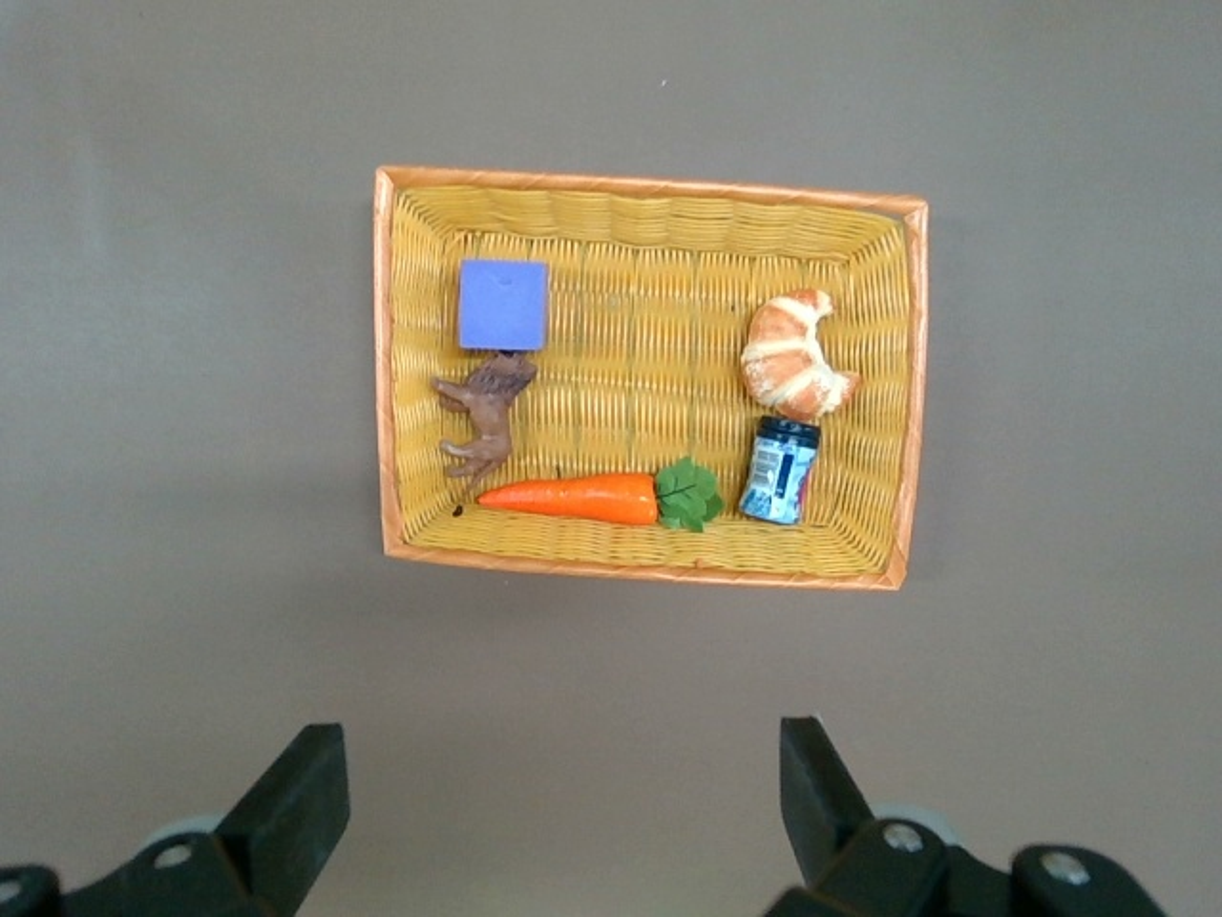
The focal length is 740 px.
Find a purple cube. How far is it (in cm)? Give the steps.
Pixel: (503, 295)
Edge pixels: (503, 260), (503, 350)
Apparent size = 350 - 260 = 90 px
Actual size ≈ 6.2 cm
Distance = focal length × actual size / apparent size = 740 × 6.2 / 90 = 51.0 cm
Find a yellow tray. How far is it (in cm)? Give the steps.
Pixel: (663, 268)
Edge pixels: (377, 364), (922, 394)
Apparent size = √((922 - 377)² + (394 - 364)²) = 546 px
Actual size ≈ 38.9 cm
Distance = focal length × actual size / apparent size = 740 × 38.9 / 546 = 52.7 cm
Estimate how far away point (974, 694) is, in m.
0.612
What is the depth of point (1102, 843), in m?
0.624
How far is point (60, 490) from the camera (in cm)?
59.3
